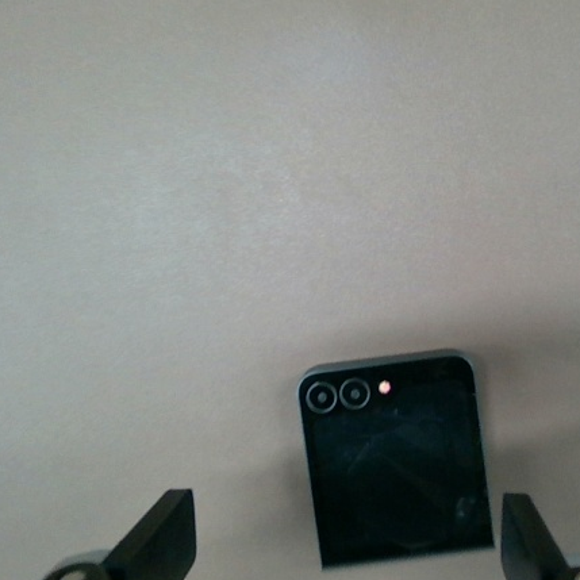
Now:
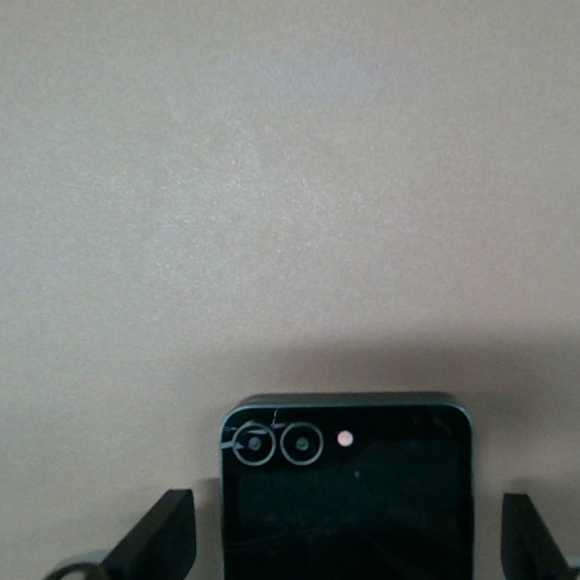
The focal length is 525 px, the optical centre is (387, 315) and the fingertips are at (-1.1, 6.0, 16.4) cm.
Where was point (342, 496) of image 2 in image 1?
[387, 429]
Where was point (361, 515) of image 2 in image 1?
[404, 442]
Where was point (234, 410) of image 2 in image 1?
[304, 377]
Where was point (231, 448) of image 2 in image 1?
[306, 402]
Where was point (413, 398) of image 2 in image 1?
[431, 357]
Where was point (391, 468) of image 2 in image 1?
[421, 407]
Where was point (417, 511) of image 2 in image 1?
[445, 439]
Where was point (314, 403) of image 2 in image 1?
[359, 365]
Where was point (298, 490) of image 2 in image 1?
[355, 427]
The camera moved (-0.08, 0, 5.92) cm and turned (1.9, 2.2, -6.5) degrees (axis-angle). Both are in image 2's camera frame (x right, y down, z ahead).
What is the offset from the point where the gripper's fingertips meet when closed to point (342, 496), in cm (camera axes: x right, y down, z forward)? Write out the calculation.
Same point in image 1: (387, 429)
Lens distortion: small
Corrected for the turn = (387, 429) rotated by (-1.9, -2.2, 6.5) degrees = (353, 446)
Parallax in y = 446 - 496 = -50 px
Pixels from centre = 446 - 315 = 131 px
Depth = (focal length * move down - pixels from centre * move ahead) / parallax = (525 * 0 - 131 * 5.92) / (-50) = (0 - 775.52) / (-50) = -775.52 / (-50) = 15.5 cm
Right of the camera = (x - centre x) * depth / focal length = (342 - 387) * 15.5 / 525 = -1.3 cm
Down from the camera = (y - centre y) * depth / focal length = (496 - 315) * 15.5 / 525 = 5.3 cm
From the fingertips = (right, down, depth) - fingertips = (-1.3, 5.3, 15.5) - (-1.1, 6.0, 16.4) = (-0.2, -0.7, -0.9) cm
Between the fingers? yes
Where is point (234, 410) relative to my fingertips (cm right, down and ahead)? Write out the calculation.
Same point in image 1: (304, 377)
Lens distortion: small
Corrected for the turn = (304, 377) rotated by (-1.9, -2.2, 6.5) degrees = (275, 384)
Parallax in x = 275 - 234 = 41 px
Pixels from centre = 275 - 387 = -112 px
Depth = (focal length * move right - pixels from centre * move ahead) / parallax = (525 * (-0.08) - (-112) * 5.92) / 41 = (-42 - (-663.04)) / 41 = 621.04 / 41 = 15.1 cm
Right of the camera = (x - centre x) * depth / focal length = (234 - 387) * 15.1 / 525 = -4.4 cm
Down from the camera = (y - centre y) * depth / focal length = (410 - 315) * 15.1 / 525 = 2.7 cm
From the fingertips = (right, down, depth) - fingertips = (-4.4, 2.7, 15.1) - (-1.1, 6.0, 16.4) = (-3.3, -3.3, -1.3) cm
Between the fingers? no
